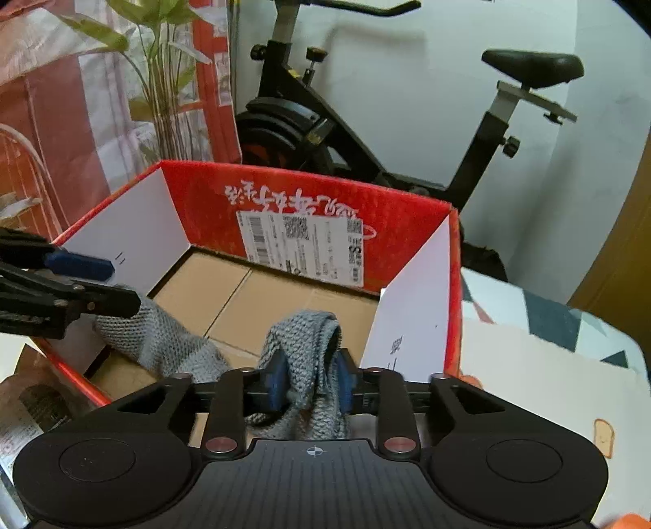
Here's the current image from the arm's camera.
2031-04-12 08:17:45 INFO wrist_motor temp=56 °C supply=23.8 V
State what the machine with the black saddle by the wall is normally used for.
It is normally used for indoor cycling exercise.
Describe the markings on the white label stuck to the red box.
The label has black barcodes, a square code and small printed text.
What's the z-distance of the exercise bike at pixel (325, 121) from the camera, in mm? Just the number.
726
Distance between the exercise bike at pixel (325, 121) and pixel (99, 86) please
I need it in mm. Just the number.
564
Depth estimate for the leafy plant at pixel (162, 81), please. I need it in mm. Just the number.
480
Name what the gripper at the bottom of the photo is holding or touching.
A grey knitted cloth
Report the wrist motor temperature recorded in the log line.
The wrist motor temperature was 56 °C.
